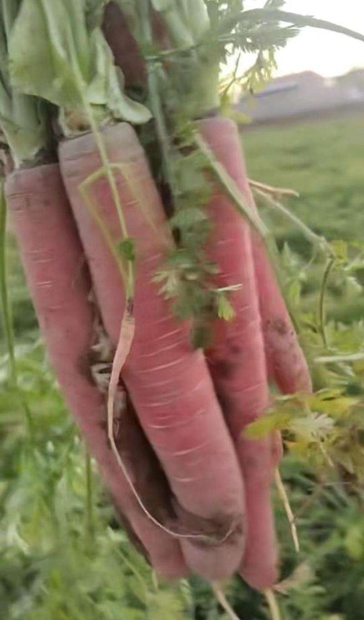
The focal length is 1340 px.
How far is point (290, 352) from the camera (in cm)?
75.7
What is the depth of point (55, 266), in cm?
69.5
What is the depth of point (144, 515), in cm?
76.3
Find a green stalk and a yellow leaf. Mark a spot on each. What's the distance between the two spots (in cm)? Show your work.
Green stalk: pixel (254, 222), depth ≈ 66.7 cm
Yellow leaf: pixel (267, 424), depth ≈ 66.3 cm
Difference across the image ≈ 10.0 cm
Depth difference = 66.7 − 66.3 = 0.4 cm
Straight-line distance = √(difference across the image² + depth difference²) = √(10.0² + 0.4²) = 10.0 cm
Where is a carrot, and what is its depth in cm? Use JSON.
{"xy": [241, 355], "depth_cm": 73.3}
